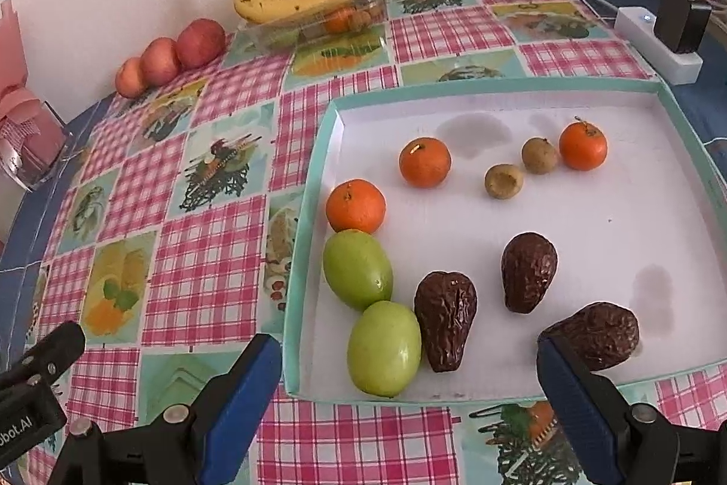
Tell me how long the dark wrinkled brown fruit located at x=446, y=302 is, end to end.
0.054 meters.
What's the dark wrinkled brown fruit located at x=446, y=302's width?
0.029 meters.
